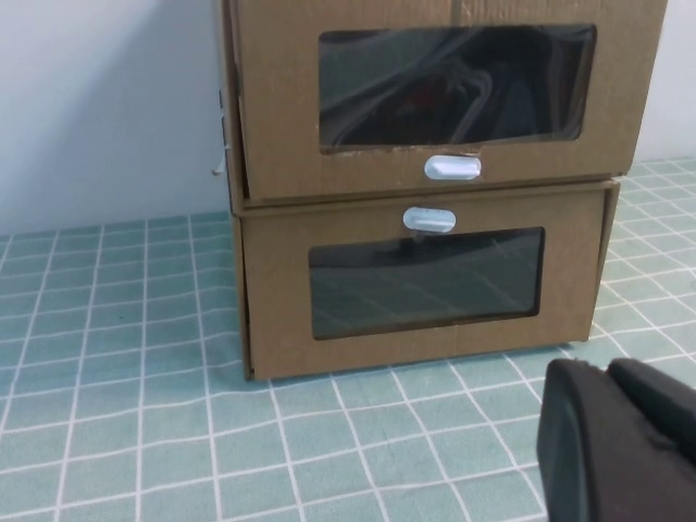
Where along the depth axis is the point at (331,190), counting from the camera, in metres? 0.422 m.
Measure the straight-line distance from the point at (216,277) to the point at (253,386). I need it in metres. 0.167 m.
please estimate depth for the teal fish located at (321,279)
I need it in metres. I don't see the teal fish anywhere in the frame.
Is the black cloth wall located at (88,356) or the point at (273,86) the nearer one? This image doesn't seem to have a black cloth wall in it.
